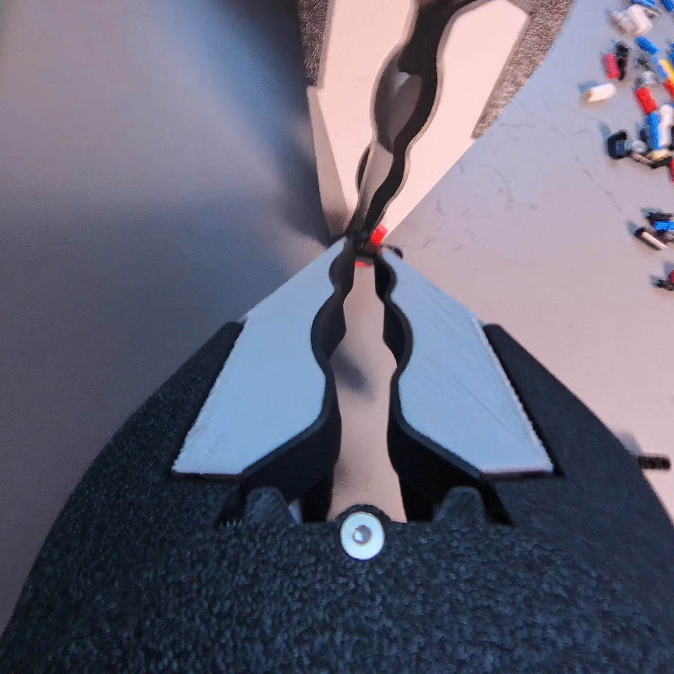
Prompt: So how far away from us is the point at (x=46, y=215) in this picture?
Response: 15.1 centimetres.

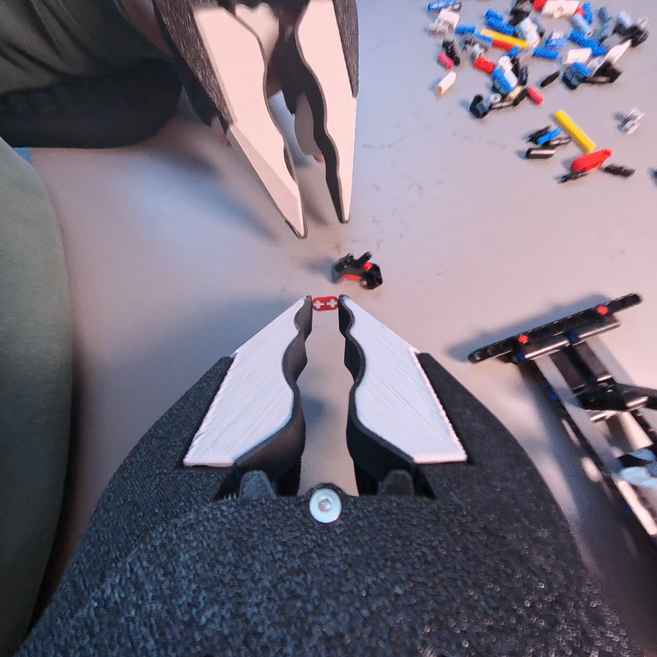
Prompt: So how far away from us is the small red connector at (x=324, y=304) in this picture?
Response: 15.1 centimetres.

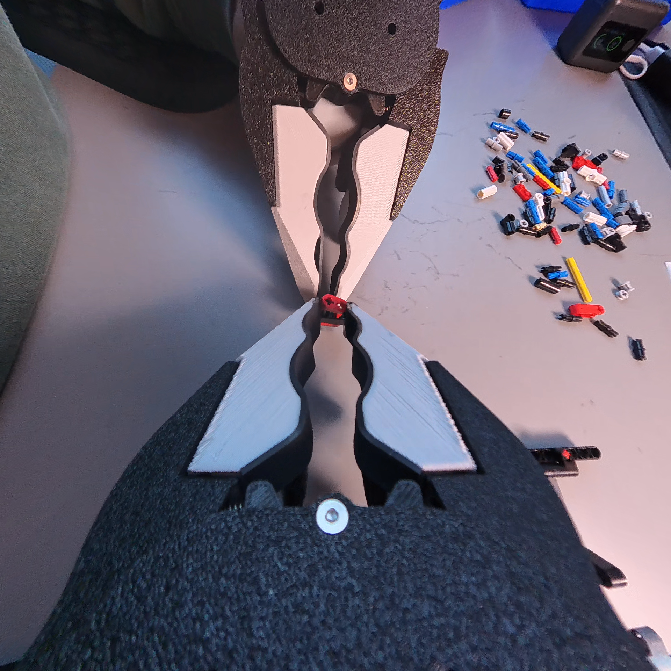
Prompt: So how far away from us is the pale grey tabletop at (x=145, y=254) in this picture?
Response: 17.3 centimetres.

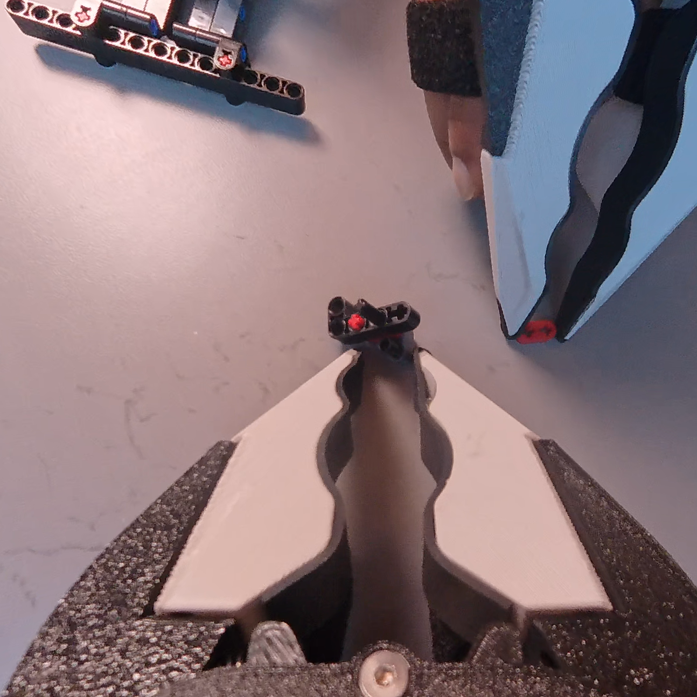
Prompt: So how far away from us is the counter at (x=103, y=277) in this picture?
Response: 16.2 centimetres.

